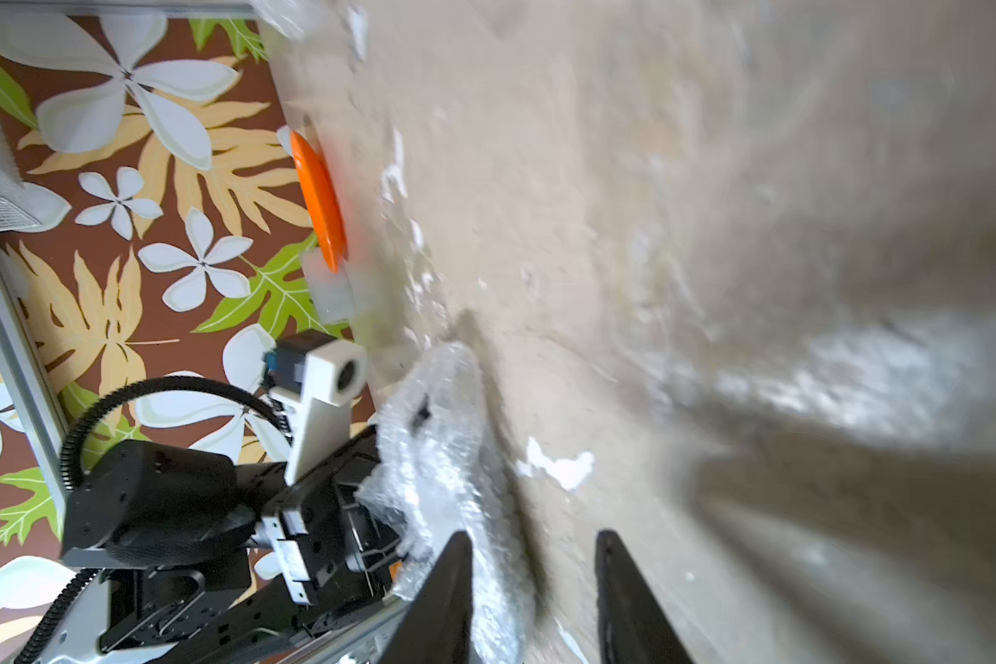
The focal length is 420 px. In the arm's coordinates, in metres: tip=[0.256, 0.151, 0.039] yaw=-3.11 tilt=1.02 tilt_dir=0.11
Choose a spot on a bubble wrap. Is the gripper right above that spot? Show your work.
Bubble wrap: at (434, 487)
Where the gripper would land: (638, 487)
Offset right in the picture ≈ -0.078 m
Offset up in the picture ≈ -0.061 m
Picture right, in the arm's axes = (cos(yaw), sin(yaw)) = (cos(-3.11), sin(-3.11)) = (-1.000, -0.032)
Picture up, in the arm's axes = (-sin(yaw), cos(yaw)) = (0.032, -1.000)
Move = offset right × picture right + offset up × picture up = -0.078 × (-1.000, -0.032) + (-0.061) × (0.032, -1.000) = (0.076, 0.063) m
New position = tip + move = (0.256, 0.151) + (0.076, 0.063) = (0.332, 0.214) m
Distance to move = √(0.076² + 0.063²) = 0.099 m
Lined up (within 0.02 m)? 0.099 ≥ 0.02, so no
